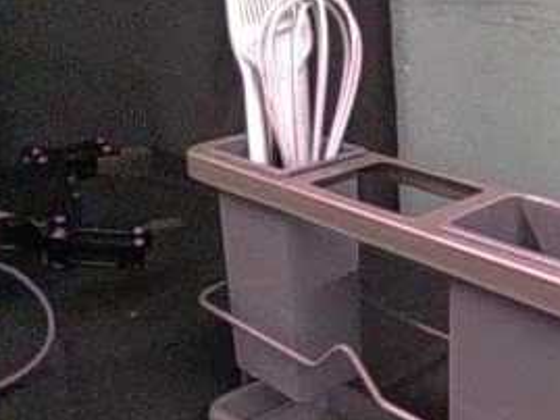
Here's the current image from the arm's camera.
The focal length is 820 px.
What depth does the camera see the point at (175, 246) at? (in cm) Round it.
Close to 71 cm.

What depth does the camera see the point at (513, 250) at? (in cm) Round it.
Close to 27 cm.

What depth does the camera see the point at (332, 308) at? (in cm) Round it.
Close to 40 cm.

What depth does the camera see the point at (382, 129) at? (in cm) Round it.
Close to 106 cm.

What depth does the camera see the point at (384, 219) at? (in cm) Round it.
Close to 31 cm.

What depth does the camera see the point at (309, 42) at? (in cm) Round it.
Close to 39 cm.

